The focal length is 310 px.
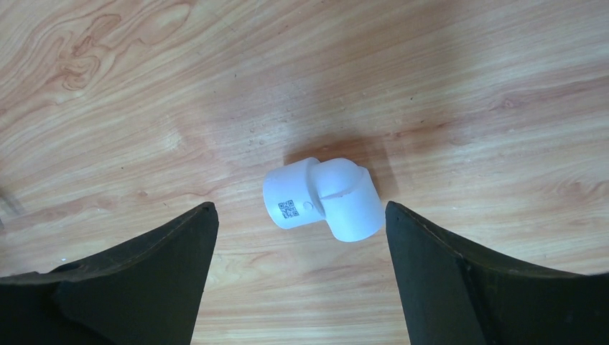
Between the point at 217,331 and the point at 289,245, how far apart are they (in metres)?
0.155

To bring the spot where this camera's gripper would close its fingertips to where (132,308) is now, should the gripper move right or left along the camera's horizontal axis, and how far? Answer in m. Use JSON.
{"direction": "left", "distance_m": 0.036}

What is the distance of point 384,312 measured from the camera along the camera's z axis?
0.766 ft

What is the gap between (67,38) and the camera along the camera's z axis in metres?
0.209

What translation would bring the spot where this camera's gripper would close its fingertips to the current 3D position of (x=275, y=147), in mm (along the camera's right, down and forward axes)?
(-11, -33, 49)

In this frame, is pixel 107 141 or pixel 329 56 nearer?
pixel 329 56

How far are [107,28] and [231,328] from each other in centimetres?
27.4

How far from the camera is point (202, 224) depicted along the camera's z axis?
12.7 centimetres

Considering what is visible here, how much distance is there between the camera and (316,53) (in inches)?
6.53

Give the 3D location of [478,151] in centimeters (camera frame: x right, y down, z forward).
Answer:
(9.4, -1.0, 16.3)

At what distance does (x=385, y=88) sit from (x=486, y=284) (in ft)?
0.389

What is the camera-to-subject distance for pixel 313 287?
9.61 inches

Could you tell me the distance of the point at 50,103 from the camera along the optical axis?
0.241 m

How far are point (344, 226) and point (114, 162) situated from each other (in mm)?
196

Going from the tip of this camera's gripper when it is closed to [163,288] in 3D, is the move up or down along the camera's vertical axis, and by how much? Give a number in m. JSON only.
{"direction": "down", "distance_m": 0.017}

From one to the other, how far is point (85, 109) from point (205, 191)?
11.1 cm

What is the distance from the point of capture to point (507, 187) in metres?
0.167

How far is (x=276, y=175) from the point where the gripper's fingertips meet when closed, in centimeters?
3.1

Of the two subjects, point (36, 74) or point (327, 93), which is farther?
point (36, 74)

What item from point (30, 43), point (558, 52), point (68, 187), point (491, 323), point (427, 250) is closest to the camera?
point (491, 323)

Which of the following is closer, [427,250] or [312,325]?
[427,250]

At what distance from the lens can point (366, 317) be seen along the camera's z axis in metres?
0.241

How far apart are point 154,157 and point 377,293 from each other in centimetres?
19.6

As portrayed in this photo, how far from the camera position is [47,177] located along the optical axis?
0.284 m

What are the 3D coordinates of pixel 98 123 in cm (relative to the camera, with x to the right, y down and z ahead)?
(-15.7, -3.6, 23.5)

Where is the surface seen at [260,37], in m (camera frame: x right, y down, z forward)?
(-0.023, -0.074, 0.171)

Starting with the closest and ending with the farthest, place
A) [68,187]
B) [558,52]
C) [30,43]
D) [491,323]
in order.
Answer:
[491,323], [558,52], [30,43], [68,187]
